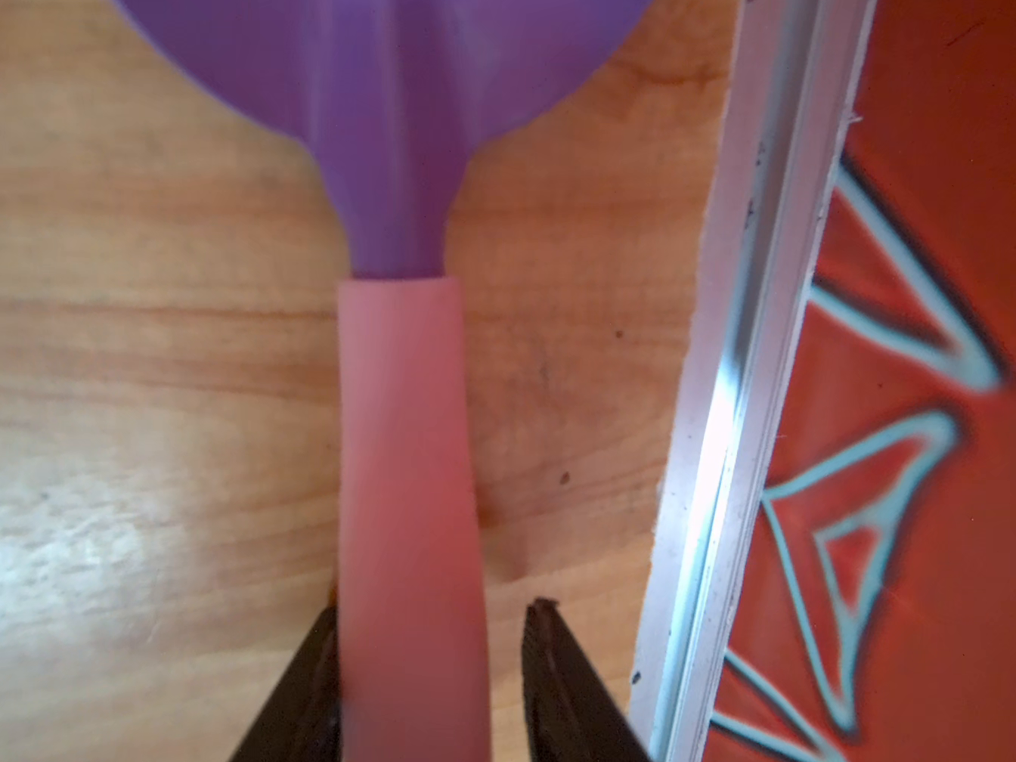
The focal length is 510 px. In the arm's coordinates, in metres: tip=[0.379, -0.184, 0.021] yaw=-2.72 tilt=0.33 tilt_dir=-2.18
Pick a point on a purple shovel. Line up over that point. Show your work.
Purple shovel: at (390, 26)
Where the gripper would land: (441, 632)
Gap right in the picture ≈ -0.009 m
Gap up in the picture ≈ 0.093 m
Picture right, in the arm's axes = (cos(yaw), sin(yaw)) = (cos(-2.72), sin(-2.72)) = (-0.912, -0.409)
Picture up, in the arm's axes = (-sin(yaw), cos(yaw)) = (0.409, -0.912)
Move = gap right · picture right + gap up · picture up = -0.009 · (-0.912, -0.409) + 0.093 · (0.409, -0.912) = (0.046, -0.081) m
Target = tip + move = (0.379, -0.184) + (0.046, -0.081) = (0.425, -0.265) m
Distance to move = √(0.046² + (-0.081)²) = 0.093 m
Already lined up (within 0.02 m)? 0.093 ≥ 0.02, so no
